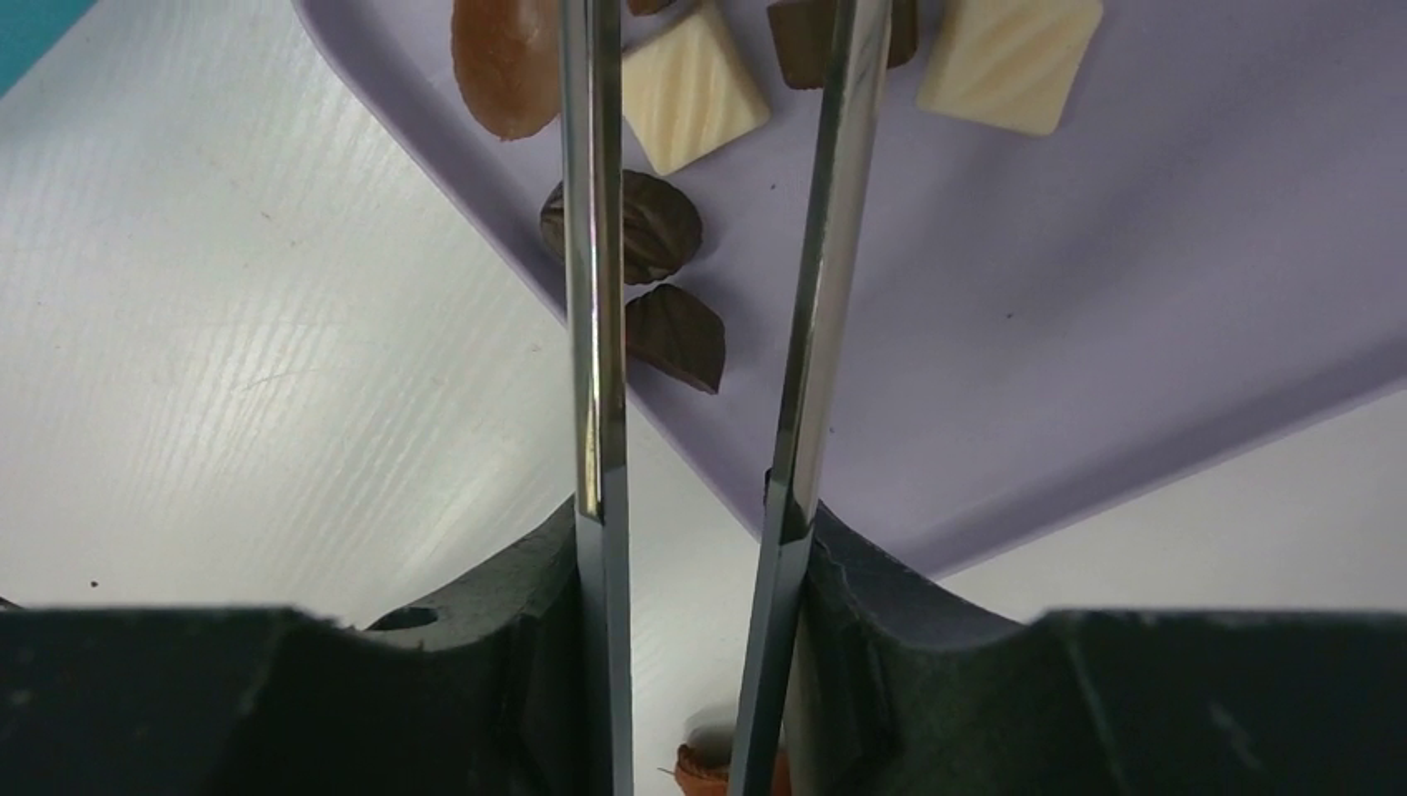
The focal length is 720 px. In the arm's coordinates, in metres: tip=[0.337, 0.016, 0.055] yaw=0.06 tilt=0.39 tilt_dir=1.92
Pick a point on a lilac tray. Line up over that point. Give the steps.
Lilac tray: at (1130, 297)
Spot straight below the gripper: (713, 382)
Gap right in the image ≈ 0.095 m
Gap up in the image ≈ 0.029 m
Image right, in the arm's axes = (cos(yaw), sin(yaw)) = (cos(0.06), sin(0.06)) = (0.998, 0.060)
Image up, in the arm's axes = (-sin(yaw), cos(yaw)) = (-0.060, 0.998)
Move = gap right * image right + gap up * image up = 0.095 * (0.998, 0.060) + 0.029 * (-0.060, 0.998) = (0.093, 0.035) m
Goal = tip + move = (0.337, 0.016) + (0.093, 0.035) = (0.430, 0.051) m
Distance to move = sqrt(0.093^2 + 0.035^2) = 0.099 m
Lined up already (within 0.02 m)? 0.099 >= 0.02, so no
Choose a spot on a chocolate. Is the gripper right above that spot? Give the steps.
Chocolate: at (808, 33)
Spot straight below the gripper: (713, 382)
Gap right in the image ≈ 0.019 m
Gap up in the image ≈ 0.082 m
Image right, in the arm's axes = (cos(yaw), sin(yaw)) = (cos(0.06), sin(0.06)) = (0.998, 0.060)
Image up, in the arm's axes = (-sin(yaw), cos(yaw)) = (-0.060, 0.998)
Move = gap right * image right + gap up * image up = 0.019 * (0.998, 0.060) + 0.082 * (-0.060, 0.998) = (0.014, 0.083) m
Goal = tip + move = (0.337, 0.016) + (0.014, 0.083) = (0.351, 0.099) m
Distance to move = sqrt(0.014^2 + 0.083^2) = 0.084 m
Lined up (within 0.02 m)? 0.084 >= 0.02, so no
